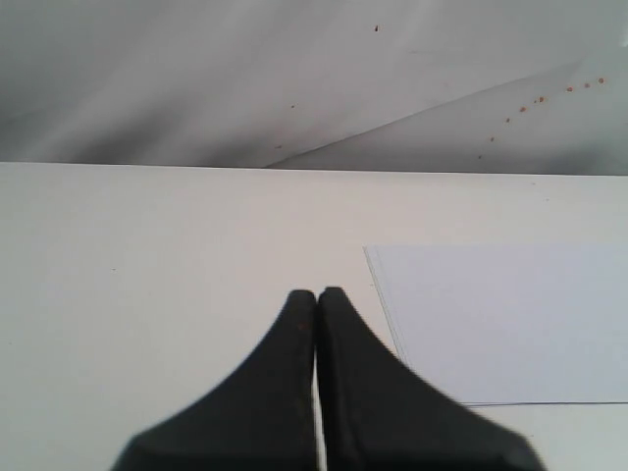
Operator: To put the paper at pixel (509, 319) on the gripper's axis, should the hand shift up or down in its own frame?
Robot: Down
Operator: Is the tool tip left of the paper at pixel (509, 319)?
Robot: Yes
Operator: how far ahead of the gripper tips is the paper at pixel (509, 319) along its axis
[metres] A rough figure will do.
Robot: Approximately 0.28 metres
